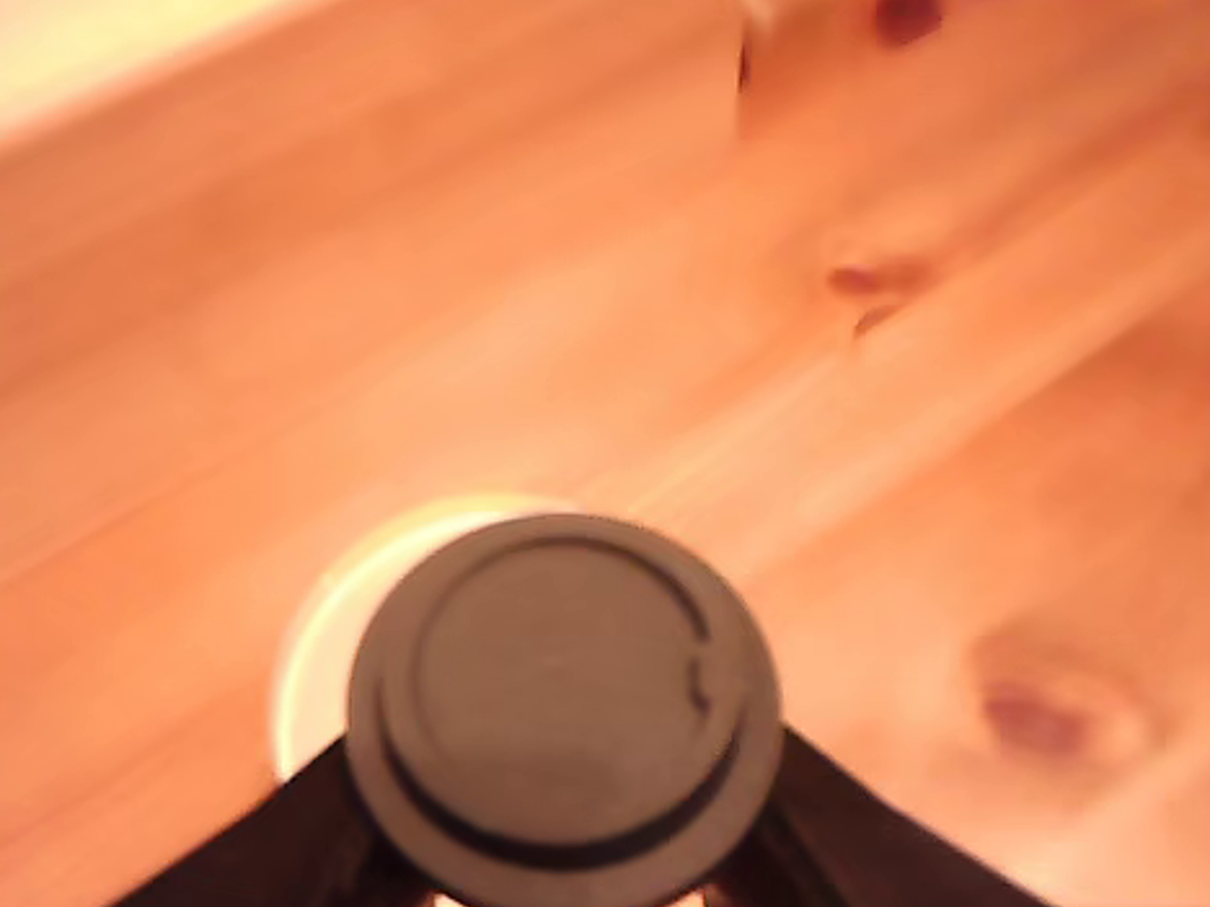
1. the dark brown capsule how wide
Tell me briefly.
Roughly 1.3 inches.
